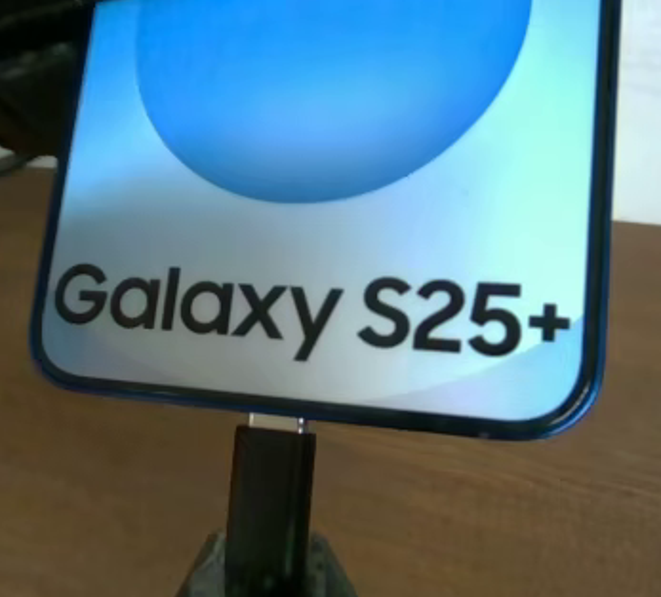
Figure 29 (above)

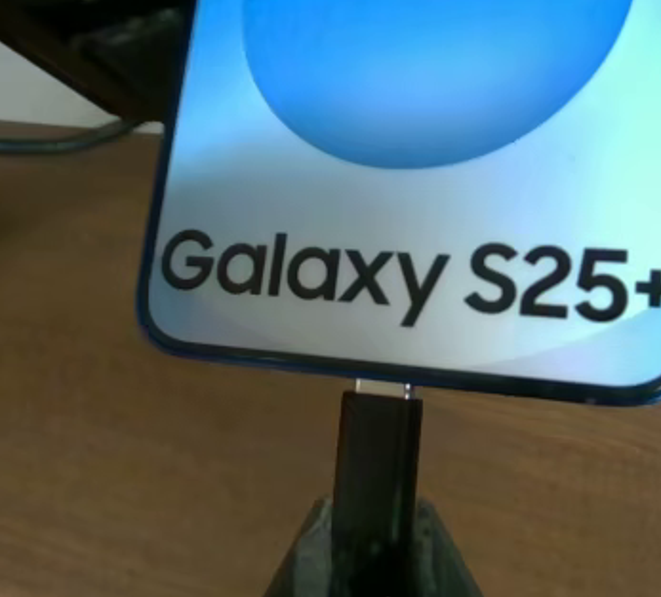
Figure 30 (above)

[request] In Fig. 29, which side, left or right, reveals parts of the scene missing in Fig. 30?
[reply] Right
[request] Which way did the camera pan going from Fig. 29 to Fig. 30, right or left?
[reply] Left
